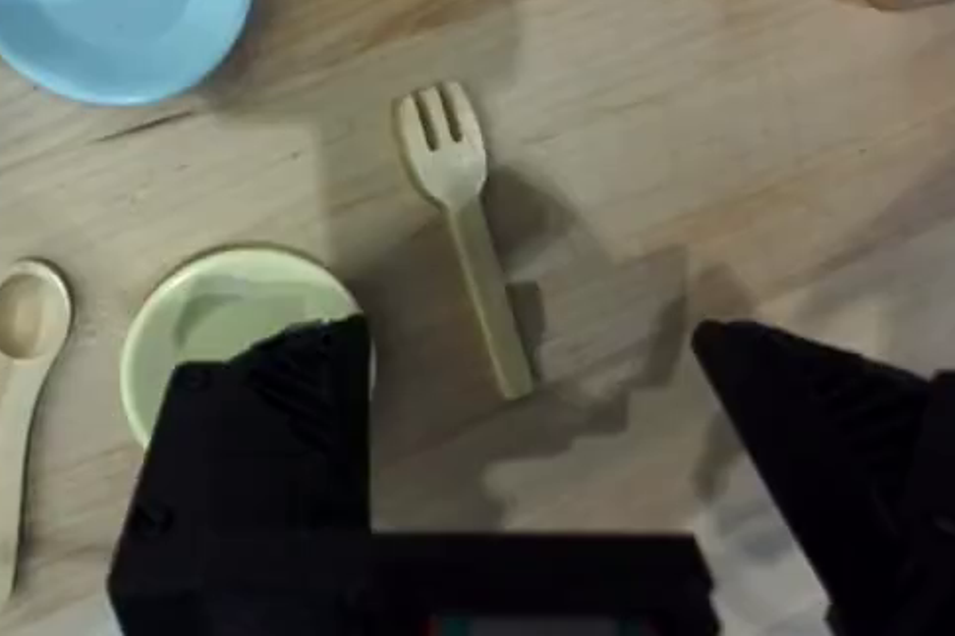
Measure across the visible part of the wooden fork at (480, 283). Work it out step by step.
Real size ≈ 11.4 cm
Opposite edges: (426, 86), (512, 399)
Size in pixels = √((512 − 426)² + (399 − 86)²) = 325 px
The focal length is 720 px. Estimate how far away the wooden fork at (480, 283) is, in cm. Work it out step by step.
Depth = focal length × real size ÷ size in pixels = 720 × 11.4 ÷ 325 = 25.3 cm
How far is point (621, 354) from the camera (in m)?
0.27
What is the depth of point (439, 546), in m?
0.10
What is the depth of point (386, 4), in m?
0.23
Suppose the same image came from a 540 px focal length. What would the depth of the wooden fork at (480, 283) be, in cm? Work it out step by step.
Depth = focal length × real size ÷ size in pixels = 540 × 11.4 ÷ 325 = 18.9 cm
